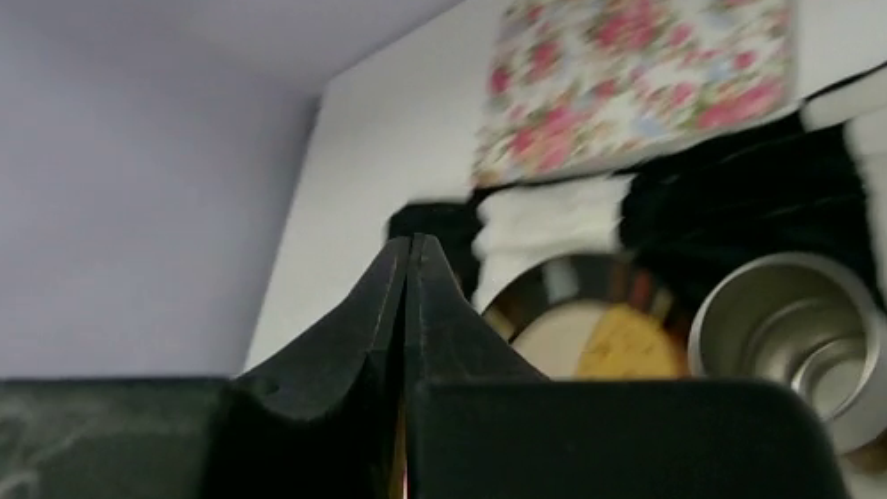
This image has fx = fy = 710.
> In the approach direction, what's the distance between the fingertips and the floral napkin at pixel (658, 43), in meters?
approximately 0.334 m
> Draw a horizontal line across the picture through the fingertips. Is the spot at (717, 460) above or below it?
below
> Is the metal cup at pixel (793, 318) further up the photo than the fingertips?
no
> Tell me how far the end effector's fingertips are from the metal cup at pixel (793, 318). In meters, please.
approximately 0.257 m
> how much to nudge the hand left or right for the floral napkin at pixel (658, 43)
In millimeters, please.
right 176 mm
